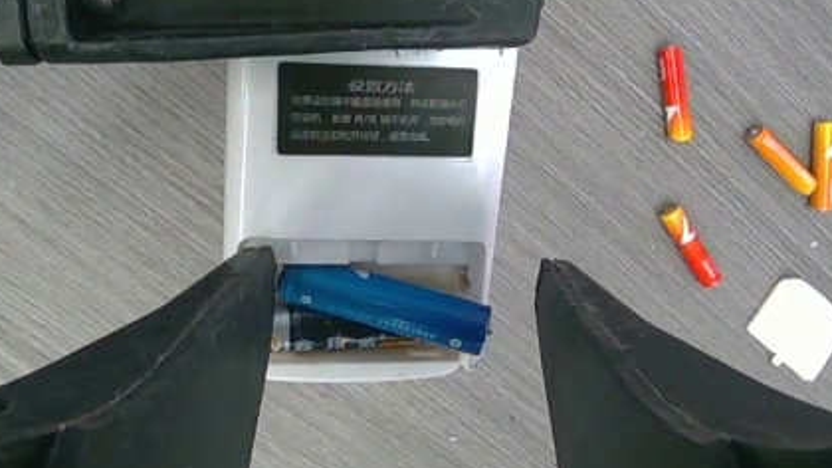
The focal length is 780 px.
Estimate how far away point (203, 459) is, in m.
0.10
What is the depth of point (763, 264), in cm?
37.6
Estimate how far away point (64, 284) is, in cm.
29.6
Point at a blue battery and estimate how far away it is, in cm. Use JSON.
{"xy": [389, 306], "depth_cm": 14.6}
